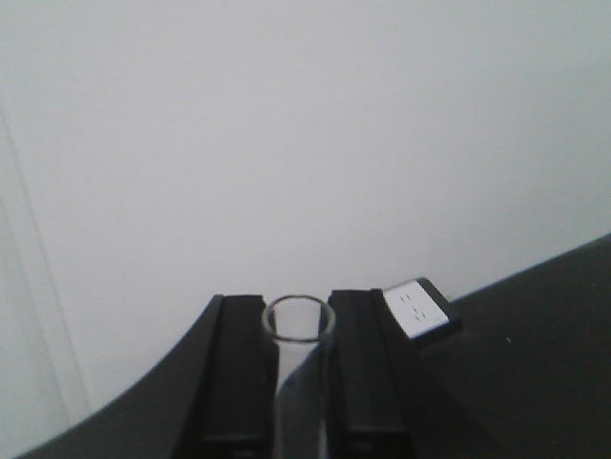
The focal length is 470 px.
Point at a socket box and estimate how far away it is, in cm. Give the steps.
Location: (415, 308)
Opposite edges: (404, 283), (440, 338)
Size in the image = √((440 − 404)² + (338 − 283)²) = 66 px
True size ≈ 10.7 cm
Depth = focal length × true size / size in the image = 470 × 10.7 / 66 = 76.2 cm
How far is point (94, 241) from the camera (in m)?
0.592
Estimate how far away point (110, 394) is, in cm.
62.6
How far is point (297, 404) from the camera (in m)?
0.107
